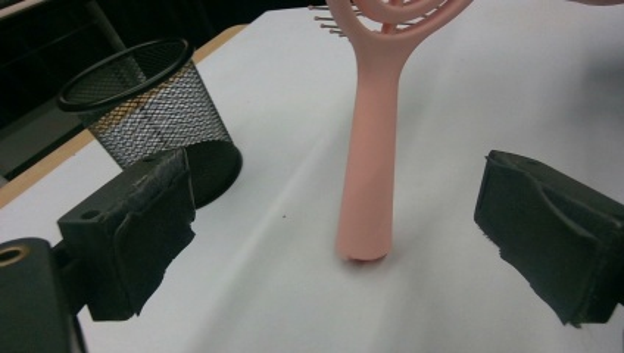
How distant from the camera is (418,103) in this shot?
0.268 metres

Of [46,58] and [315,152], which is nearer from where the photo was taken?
[315,152]

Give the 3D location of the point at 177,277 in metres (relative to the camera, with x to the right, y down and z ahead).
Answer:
(-0.082, 0.063, 0.196)

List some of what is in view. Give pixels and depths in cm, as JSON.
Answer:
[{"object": "pink plastic hairbrush", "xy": [365, 147], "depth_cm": 14.7}]

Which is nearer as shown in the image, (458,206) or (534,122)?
(458,206)

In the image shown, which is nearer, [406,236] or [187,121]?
[406,236]

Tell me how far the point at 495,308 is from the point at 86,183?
343mm

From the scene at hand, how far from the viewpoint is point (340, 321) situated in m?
0.154

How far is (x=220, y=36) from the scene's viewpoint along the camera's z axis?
0.584m

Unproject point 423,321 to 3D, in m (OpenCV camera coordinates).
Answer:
(0.052, 0.067, 0.145)

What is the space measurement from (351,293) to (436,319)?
0.041 m

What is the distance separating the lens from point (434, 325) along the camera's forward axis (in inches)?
5.62

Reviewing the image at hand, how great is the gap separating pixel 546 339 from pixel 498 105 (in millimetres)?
174

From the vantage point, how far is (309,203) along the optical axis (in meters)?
0.215

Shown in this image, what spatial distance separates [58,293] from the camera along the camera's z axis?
0.164 ft

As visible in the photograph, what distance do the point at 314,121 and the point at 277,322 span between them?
6.93 inches

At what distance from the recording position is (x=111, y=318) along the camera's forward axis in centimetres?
6.9

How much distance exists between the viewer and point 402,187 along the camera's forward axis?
20.6 centimetres
